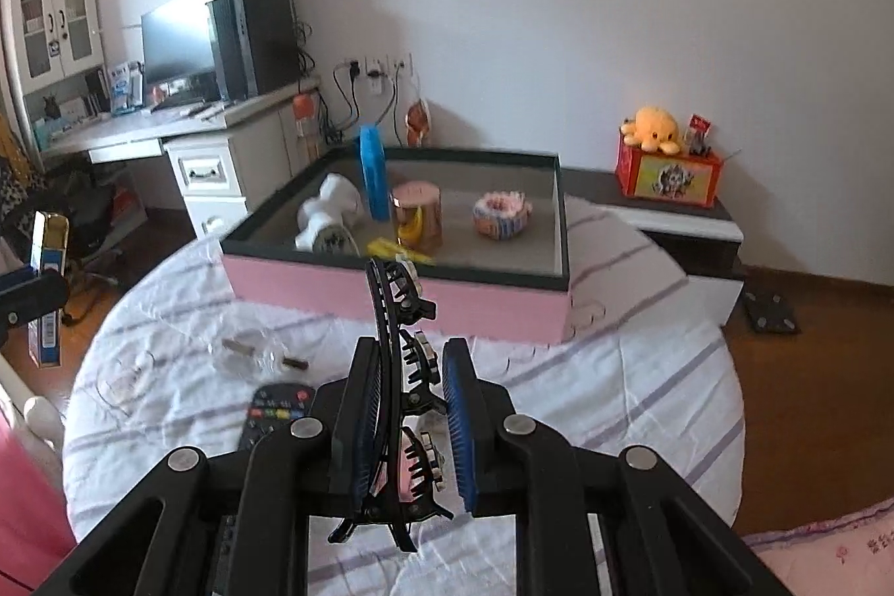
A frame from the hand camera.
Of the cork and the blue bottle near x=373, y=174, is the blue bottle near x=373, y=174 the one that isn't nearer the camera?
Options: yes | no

yes

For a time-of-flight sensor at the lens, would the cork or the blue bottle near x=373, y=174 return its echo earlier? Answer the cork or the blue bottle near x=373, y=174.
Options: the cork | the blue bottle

the cork

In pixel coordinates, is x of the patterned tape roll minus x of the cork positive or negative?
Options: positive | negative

positive

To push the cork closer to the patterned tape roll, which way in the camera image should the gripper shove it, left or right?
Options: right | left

right

